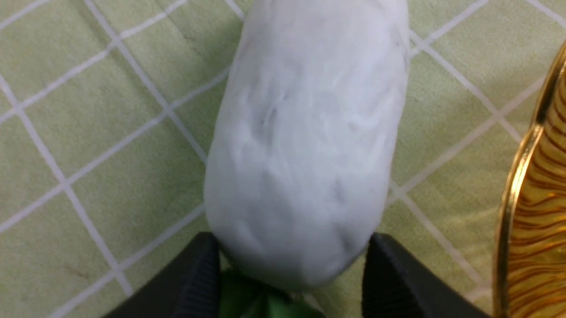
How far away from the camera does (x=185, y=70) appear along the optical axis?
6.36 inches

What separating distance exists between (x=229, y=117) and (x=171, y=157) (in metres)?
0.052

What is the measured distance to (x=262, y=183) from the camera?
0.098m

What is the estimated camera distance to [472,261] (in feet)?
0.430

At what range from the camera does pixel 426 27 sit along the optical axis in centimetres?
16.1

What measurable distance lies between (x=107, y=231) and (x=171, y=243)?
0.079ft

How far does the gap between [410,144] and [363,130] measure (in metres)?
0.049

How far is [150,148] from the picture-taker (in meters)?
0.152

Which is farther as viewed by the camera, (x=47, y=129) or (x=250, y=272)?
(x=47, y=129)

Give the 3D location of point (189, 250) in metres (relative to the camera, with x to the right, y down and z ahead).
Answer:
(-0.024, 0.022, 0.101)

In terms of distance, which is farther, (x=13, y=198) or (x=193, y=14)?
(x=193, y=14)

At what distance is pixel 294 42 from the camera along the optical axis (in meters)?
0.106

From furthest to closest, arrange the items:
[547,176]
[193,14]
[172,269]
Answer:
1. [193,14]
2. [547,176]
3. [172,269]

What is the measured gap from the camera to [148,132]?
0.154 m

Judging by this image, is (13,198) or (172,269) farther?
(13,198)

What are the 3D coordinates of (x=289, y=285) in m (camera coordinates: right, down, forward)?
(0.001, 0.033, 0.108)

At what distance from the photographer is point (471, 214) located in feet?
0.447

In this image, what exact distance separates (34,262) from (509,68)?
0.617 ft

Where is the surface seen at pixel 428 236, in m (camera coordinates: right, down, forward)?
(0.048, 0.025, 0.135)

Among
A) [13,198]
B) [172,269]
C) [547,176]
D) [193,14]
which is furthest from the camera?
[193,14]

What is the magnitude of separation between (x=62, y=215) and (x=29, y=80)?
2.39 inches

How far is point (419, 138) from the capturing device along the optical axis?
14.6 centimetres

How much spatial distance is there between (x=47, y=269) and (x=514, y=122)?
17.4 cm
